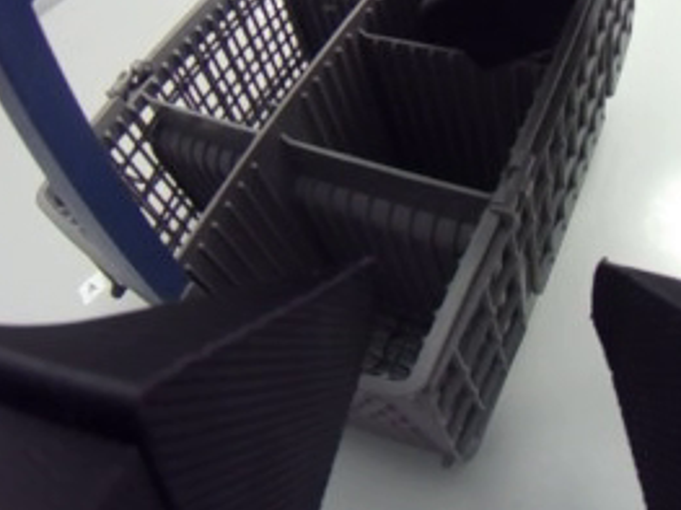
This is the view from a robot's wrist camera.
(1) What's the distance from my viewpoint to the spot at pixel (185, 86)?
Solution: around 227mm
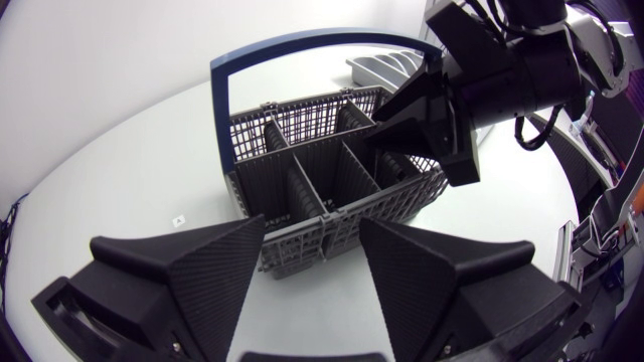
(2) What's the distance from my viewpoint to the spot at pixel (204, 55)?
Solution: around 510mm
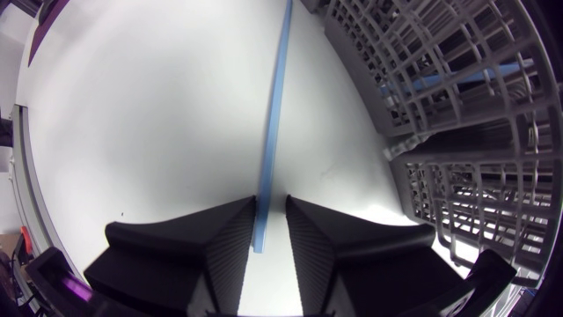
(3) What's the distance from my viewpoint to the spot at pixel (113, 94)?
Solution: around 121mm
